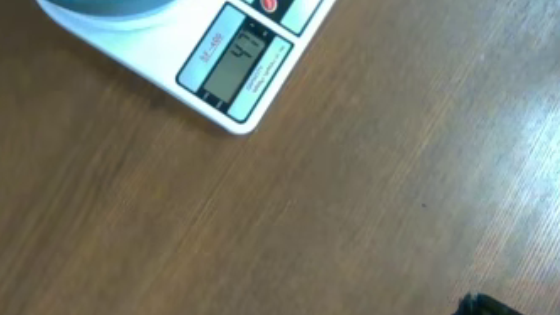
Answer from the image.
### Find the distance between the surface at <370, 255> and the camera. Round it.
about 15 inches

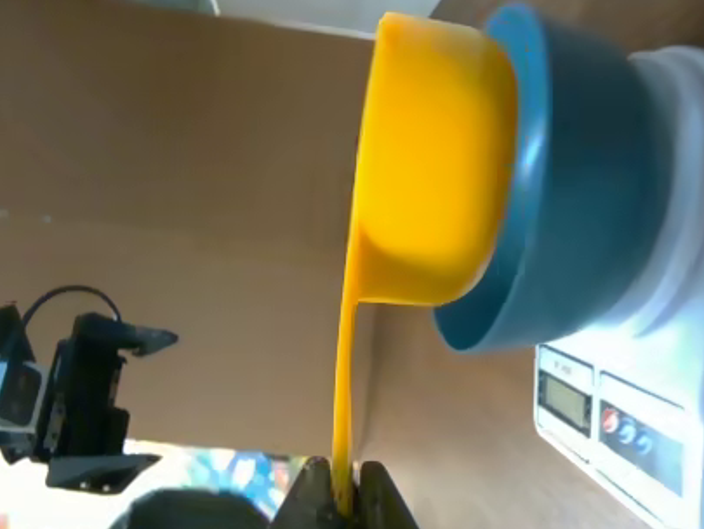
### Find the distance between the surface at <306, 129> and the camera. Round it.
about 42 inches

